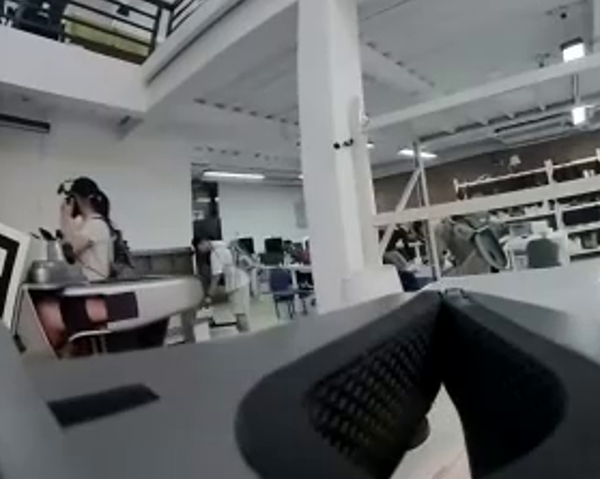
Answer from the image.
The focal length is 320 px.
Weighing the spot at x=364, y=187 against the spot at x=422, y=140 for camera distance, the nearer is the spot at x=364, y=187.
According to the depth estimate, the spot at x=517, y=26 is 1.86m from the camera.
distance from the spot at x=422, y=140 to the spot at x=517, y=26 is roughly 1.53m
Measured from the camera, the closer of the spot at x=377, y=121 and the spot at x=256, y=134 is the spot at x=377, y=121.
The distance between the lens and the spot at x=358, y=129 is 1.42m.
